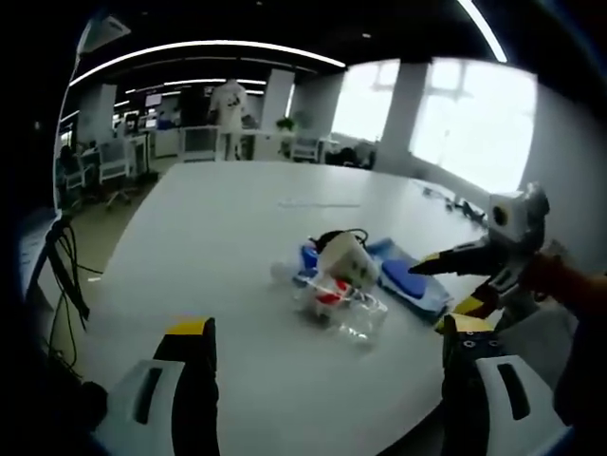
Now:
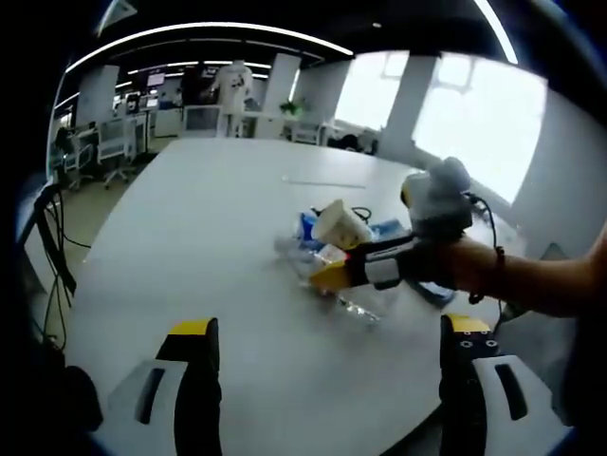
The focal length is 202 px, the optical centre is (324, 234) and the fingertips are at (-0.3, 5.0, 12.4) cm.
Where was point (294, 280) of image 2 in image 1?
[290, 303]
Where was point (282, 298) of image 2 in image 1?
[280, 319]
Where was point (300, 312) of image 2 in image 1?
[297, 330]
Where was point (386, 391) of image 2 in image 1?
[380, 400]
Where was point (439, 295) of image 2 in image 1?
[430, 311]
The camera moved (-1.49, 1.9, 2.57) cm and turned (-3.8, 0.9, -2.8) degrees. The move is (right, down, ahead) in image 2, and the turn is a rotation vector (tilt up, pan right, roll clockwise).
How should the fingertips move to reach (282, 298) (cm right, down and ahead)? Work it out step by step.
In image 1: (280, 319)
Lens distortion: small
Corrected for the turn = (280, 319) rotated by (3.8, -0.9, 2.8) degrees = (274, 302)
Shift in x = 274 - 282 = -8 px, too small to triangulate
Depth ≈ 23.6 cm
Right of the camera ≈ -5.2 cm
Down from the camera ≈ 7.9 cm
Offset = (right, down, depth) - fingertips = (-5.2, 7.9, 23.6) - (-0.3, 5.0, 12.4) = (-4.9, 2.9, 11.2) cm
Between the fingers? no
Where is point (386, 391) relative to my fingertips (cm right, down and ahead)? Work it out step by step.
In image 1: (380, 400)
Lens distortion: too large to triangulate
Depth ≈ 15.9 cm
Right of the camera ≈ 6.6 cm
Down from the camera ≈ 16.7 cm
Offset = (right, down, depth) - fingertips = (6.6, 16.7, 15.9) - (-0.3, 5.0, 12.4) = (6.9, 11.7, 3.5) cm
Between the fingers? no
